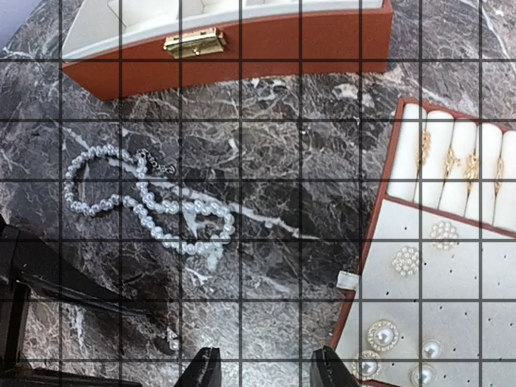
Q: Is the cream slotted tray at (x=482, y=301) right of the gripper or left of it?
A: right
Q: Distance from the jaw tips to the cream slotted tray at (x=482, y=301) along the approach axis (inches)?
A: 1.3
